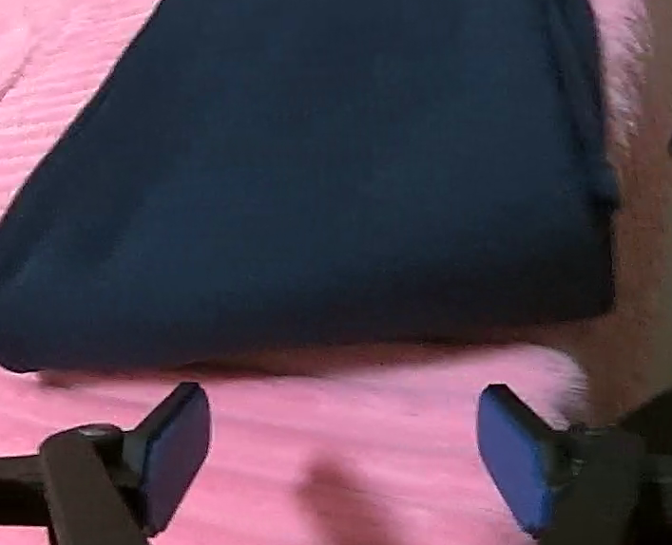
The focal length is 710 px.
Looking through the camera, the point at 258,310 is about 197 millimetres away.
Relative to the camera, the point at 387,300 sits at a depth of 184 millimetres.
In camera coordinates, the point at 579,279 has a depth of 169 millimetres.
